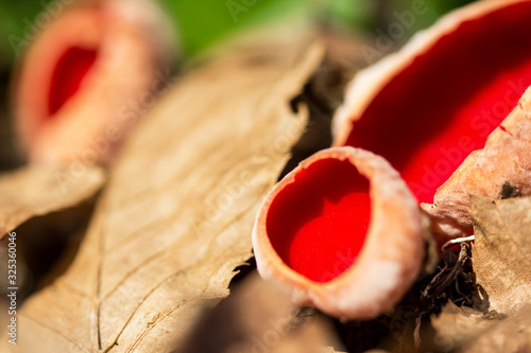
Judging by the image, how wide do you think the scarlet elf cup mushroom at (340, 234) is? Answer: 2.0 centimetres
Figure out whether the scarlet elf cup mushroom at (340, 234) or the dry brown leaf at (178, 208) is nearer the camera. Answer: The scarlet elf cup mushroom
